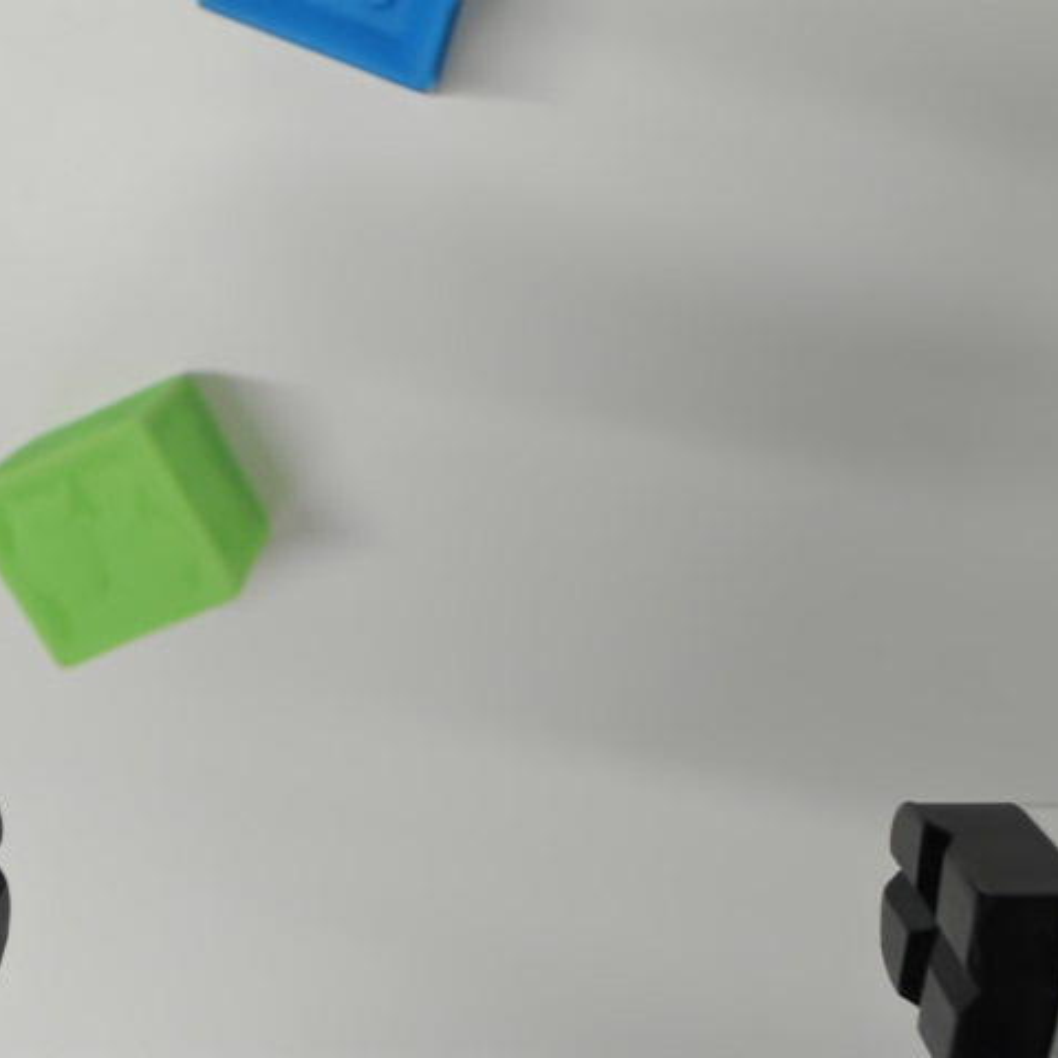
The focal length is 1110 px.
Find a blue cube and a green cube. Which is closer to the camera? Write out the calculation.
Blue cube: pixel (391, 38), depth: about 25.0 cm
Green cube: pixel (122, 523), depth: about 28.6 cm
Depths: 25.0 < 28.6
Closer to the camera: blue cube
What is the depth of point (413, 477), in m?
0.335
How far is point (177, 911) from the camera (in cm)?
38.7
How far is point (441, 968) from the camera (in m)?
0.396
